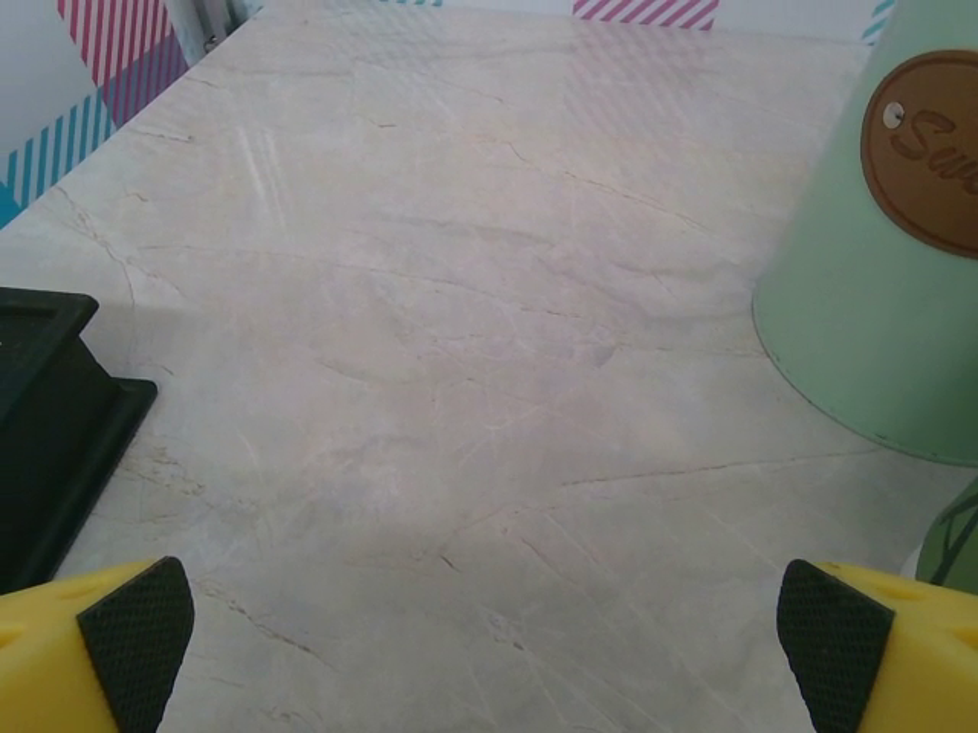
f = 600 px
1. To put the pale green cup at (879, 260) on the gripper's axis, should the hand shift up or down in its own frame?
up
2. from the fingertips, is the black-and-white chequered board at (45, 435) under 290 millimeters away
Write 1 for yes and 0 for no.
1
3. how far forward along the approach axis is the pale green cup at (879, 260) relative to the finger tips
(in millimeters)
84
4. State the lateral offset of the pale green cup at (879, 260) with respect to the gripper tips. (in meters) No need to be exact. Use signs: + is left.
-0.10
